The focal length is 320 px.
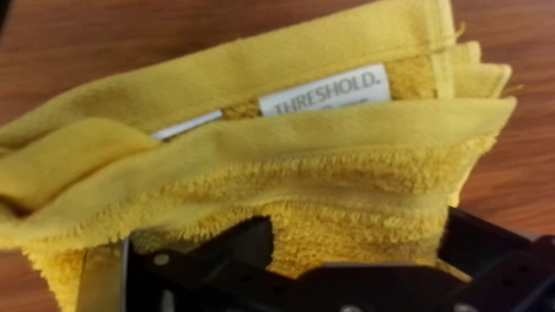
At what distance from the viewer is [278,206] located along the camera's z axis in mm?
120
